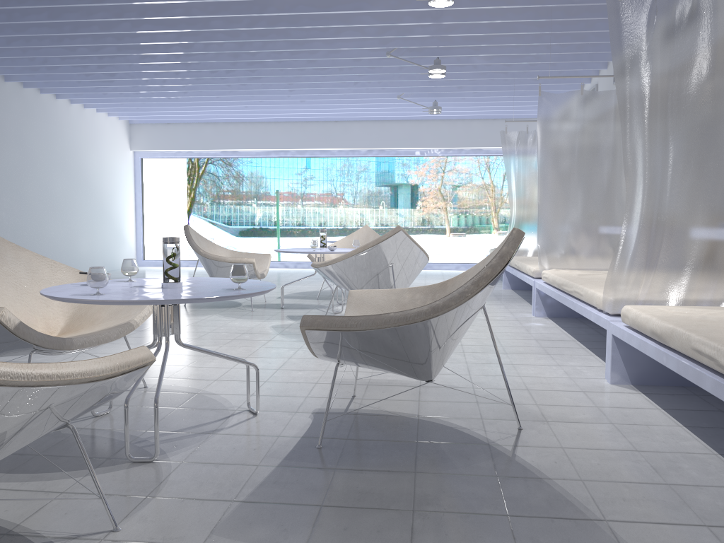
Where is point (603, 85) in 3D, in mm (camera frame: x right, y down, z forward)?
(2677, -2057, 6951)

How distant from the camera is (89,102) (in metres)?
8.89

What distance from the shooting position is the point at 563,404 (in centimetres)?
269

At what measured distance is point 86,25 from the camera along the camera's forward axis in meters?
5.58

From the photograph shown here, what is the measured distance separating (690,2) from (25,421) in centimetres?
316

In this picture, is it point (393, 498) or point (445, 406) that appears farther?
point (445, 406)

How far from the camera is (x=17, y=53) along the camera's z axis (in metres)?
6.40

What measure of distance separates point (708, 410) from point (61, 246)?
8381 mm

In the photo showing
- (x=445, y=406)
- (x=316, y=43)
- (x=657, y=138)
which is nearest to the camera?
(x=445, y=406)

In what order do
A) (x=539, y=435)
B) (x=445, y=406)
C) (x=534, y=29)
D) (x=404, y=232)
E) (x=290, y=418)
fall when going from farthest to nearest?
(x=534, y=29), (x=404, y=232), (x=445, y=406), (x=290, y=418), (x=539, y=435)

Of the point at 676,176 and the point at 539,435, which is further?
the point at 676,176

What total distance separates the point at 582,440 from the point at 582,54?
17.5ft

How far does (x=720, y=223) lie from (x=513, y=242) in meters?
1.37

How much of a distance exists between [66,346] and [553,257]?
391 cm

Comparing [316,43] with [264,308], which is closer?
[264,308]

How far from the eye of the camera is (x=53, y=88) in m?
8.21

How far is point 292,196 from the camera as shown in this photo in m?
12.3

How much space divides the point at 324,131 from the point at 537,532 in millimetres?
9325

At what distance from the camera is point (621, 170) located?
512 cm

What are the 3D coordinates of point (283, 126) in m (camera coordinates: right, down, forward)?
(-1.31, -2.41, 10.42)

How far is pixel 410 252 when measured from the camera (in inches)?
183

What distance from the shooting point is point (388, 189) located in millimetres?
12080

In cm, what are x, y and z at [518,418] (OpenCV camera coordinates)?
(59, 55, 237)
